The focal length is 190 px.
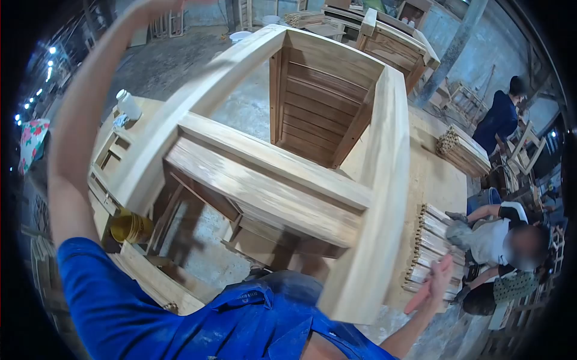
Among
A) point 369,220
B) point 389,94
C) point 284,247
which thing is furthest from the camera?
point 284,247

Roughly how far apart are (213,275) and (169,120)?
1.422 meters

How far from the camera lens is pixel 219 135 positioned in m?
0.168

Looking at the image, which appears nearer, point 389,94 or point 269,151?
point 269,151

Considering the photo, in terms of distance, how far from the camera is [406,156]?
19.6cm

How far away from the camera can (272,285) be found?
1.023ft

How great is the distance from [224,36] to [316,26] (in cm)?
183.9

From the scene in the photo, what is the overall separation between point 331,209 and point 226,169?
10.6 cm

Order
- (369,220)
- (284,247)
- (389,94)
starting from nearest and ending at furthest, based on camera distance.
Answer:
(369,220) < (389,94) < (284,247)

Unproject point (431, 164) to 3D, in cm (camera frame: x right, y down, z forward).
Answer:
(78.0, -5.9, 83.3)

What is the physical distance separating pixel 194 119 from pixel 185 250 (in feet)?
4.863

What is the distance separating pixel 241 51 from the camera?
0.234m

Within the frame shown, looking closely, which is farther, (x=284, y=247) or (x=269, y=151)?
(x=284, y=247)

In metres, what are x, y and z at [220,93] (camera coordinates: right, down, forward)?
(-0.097, -0.109, 0.216)

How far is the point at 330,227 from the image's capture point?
0.528 feet

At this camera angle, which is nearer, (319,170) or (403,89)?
(319,170)

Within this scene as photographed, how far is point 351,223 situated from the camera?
0.544 ft

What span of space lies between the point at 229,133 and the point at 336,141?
0.507m

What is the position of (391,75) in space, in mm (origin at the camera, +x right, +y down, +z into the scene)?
(185, -188, 275)

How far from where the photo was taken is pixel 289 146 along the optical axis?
2.416 feet

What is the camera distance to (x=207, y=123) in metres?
0.170

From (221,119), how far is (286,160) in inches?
70.58

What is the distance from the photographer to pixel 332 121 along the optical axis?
0.550 m
